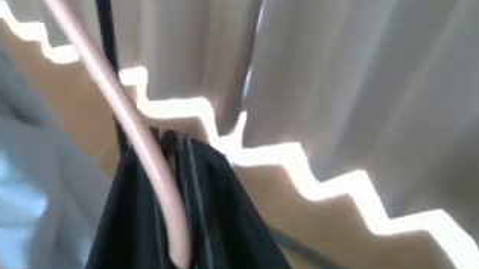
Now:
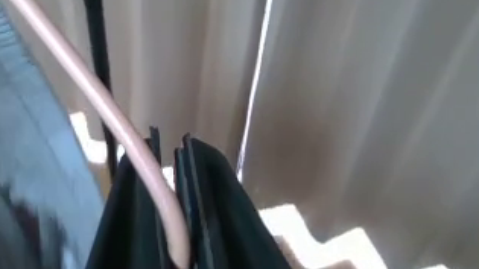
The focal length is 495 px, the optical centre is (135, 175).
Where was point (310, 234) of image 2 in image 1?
[312, 172]
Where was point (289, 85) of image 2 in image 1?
[297, 16]
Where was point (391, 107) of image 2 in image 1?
[399, 41]
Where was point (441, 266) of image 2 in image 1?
[439, 210]
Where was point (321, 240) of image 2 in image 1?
[321, 180]
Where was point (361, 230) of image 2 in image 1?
[361, 172]
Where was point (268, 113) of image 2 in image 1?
[275, 45]
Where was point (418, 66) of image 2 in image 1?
out of view
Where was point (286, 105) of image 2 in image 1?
[293, 37]
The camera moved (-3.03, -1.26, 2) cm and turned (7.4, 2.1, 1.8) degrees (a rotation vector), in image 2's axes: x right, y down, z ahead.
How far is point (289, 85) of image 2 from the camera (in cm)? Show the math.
Match in image 1: (297, 16)
Lens distortion: small
With the camera's turn undone = (297, 16) rotated by (-7.4, -2.1, -1.8) degrees = (268, 81)
Parallax in x = 268 − 289 = -21 px
Pixels from centre = 268 − 135 = 133 px
Depth = (focal length × move right − pixels from centre × move ahead) ÷ parallax = (495 × (-3.03) − 133 × 2) ÷ (-21) = (-1499.85 − 266) ÷ (-21) = -1765.85 ÷ (-21) = 84.1 cm
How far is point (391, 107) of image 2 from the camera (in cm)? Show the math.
Match in image 1: (399, 41)
Lens distortion: small
With the camera's turn undone = (399, 41) rotated by (-7.4, -2.1, -1.8) degrees = (366, 102)
Parallax in x = 366 − 391 = -25 px
Pixels from centre = 366 − 135 = 231 px
Depth = (focal length × move right − pixels from centre × move ahead) ÷ parallax = (495 × (-3.03) − 231 × 2) ÷ (-25) = (-1499.85 − 462) ÷ (-25) = -1961.85 ÷ (-25) = 78.5 cm
